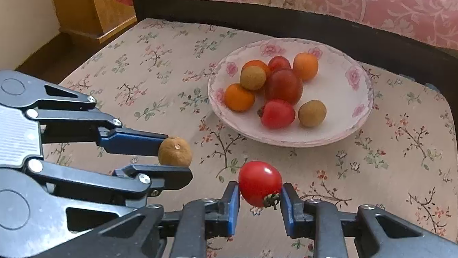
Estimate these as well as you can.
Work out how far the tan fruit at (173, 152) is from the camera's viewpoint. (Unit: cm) Maybe 16.9 cm.
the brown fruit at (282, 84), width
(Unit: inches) Around 1.5 in across.
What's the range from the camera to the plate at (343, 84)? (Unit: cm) Its depth is about 29.1 cm.
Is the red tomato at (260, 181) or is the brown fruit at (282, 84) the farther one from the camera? The brown fruit, I'd say.
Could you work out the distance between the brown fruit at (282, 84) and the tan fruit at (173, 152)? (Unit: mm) Around 133 mm, point to point.
